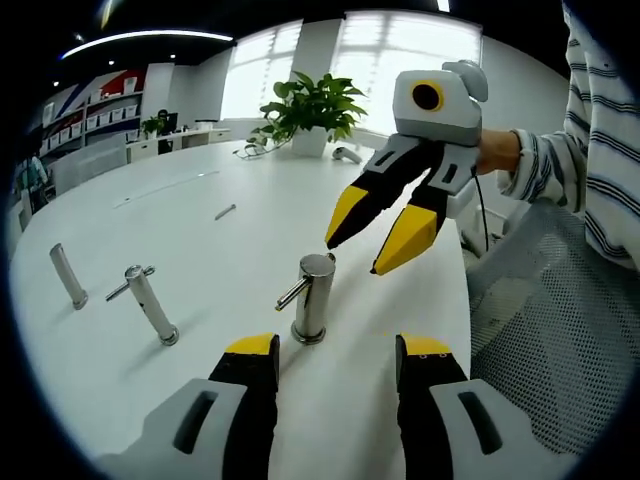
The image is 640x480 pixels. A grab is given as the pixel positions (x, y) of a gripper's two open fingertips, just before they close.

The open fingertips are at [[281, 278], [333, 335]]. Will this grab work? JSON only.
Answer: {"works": true}

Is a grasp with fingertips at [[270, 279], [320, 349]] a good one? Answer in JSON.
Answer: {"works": true}

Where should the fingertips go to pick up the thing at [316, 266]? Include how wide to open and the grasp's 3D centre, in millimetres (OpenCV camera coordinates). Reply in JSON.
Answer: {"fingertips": [[283, 287], [331, 325]], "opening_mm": 41, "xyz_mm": [-18, 38, 126]}

